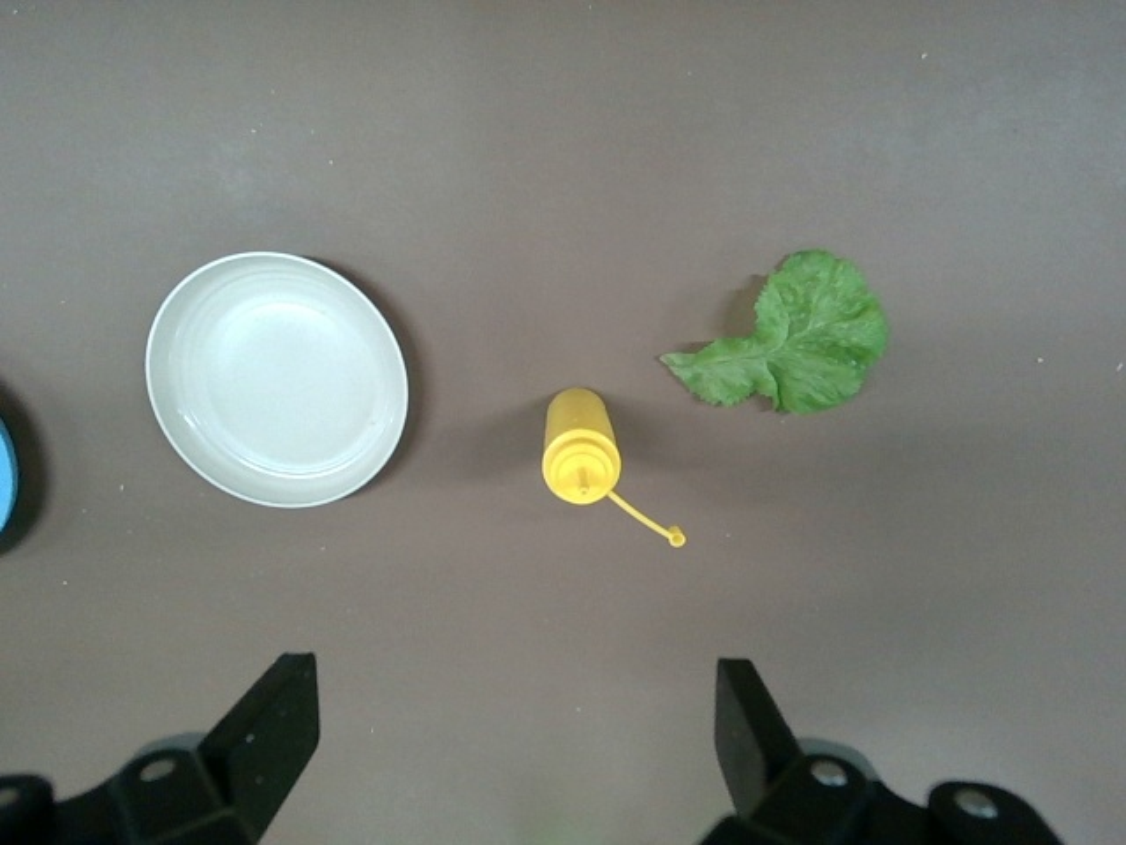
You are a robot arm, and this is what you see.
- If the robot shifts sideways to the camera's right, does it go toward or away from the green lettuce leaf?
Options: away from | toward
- toward
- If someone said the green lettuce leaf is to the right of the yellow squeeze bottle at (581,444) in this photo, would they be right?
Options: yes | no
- yes
